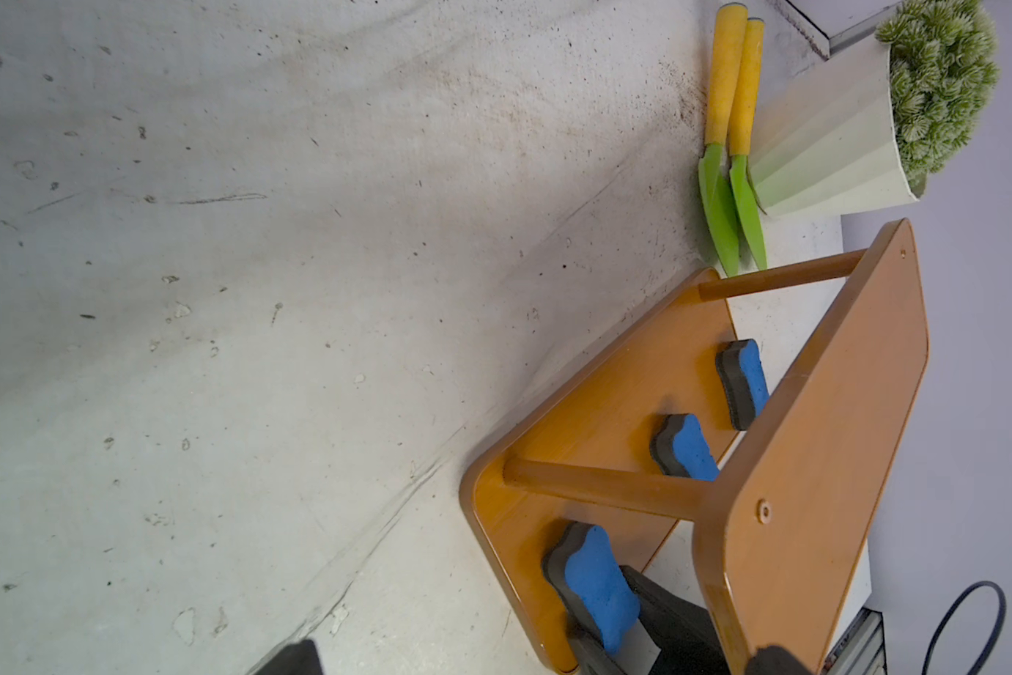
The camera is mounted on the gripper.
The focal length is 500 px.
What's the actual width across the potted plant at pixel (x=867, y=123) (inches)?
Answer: 5 inches
